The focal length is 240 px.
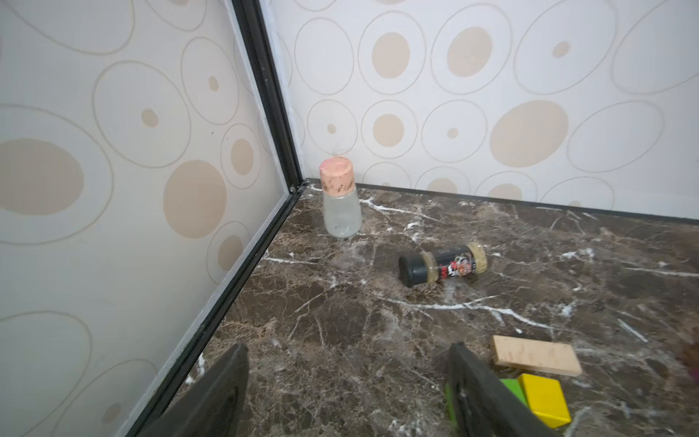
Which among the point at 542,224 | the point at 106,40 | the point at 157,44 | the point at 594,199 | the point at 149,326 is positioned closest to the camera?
the point at 106,40

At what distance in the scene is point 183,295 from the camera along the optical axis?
0.349 meters

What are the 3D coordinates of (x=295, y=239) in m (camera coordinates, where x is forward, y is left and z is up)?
(0.416, 0.086, -0.037)

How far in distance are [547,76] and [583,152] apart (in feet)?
0.442

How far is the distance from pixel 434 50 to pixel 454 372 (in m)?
0.406

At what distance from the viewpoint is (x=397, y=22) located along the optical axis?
0.357 m

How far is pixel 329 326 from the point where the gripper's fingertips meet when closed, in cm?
22.6

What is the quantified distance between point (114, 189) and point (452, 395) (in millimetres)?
338

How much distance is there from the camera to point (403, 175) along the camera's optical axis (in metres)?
0.503

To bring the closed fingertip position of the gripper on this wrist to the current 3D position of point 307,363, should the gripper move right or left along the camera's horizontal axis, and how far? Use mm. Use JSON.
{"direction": "left", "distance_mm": 45}

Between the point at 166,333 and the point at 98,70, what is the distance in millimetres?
295

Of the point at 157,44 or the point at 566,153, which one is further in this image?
the point at 566,153

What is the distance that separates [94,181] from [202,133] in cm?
14.0

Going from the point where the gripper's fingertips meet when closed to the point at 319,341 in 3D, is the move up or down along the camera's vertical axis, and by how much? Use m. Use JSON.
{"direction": "down", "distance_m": 0.090}

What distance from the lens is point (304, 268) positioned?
1.221ft

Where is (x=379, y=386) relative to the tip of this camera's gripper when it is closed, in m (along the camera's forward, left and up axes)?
(0.162, -0.034, -0.116)

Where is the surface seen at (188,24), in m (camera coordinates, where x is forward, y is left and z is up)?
(0.313, 0.202, 0.230)

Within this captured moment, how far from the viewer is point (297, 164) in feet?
1.800

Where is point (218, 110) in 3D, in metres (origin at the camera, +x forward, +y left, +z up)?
(0.370, 0.193, 0.149)

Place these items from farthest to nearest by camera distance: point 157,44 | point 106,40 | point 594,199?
point 594,199
point 157,44
point 106,40

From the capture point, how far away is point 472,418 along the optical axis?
0.261 feet

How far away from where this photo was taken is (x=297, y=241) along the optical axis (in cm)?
41.2

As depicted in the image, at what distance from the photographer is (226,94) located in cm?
38.0

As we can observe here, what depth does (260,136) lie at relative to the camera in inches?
18.49

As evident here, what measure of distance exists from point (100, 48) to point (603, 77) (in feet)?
1.929

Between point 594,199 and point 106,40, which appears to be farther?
point 594,199
